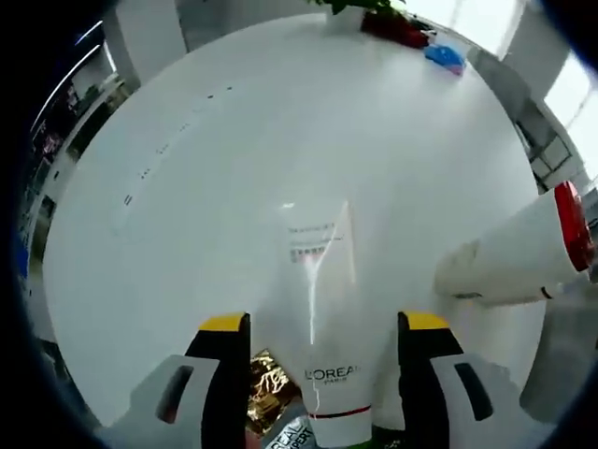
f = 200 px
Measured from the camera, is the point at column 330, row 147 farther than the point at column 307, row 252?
Yes
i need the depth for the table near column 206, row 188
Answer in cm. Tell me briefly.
16.6 cm, roughly.
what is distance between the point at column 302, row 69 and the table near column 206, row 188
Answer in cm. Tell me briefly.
About 27.3 cm, straight-line.
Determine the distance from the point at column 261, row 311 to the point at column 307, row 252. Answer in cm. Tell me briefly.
About 5.7 cm, straight-line.
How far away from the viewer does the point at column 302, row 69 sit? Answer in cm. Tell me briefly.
Roughly 26.3 cm from the viewpoint.
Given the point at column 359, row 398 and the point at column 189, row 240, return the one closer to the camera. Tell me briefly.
Pretty sure it's the point at column 359, row 398.
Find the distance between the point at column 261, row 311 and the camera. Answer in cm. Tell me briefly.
The camera is 13.1 cm from the point at column 261, row 311.
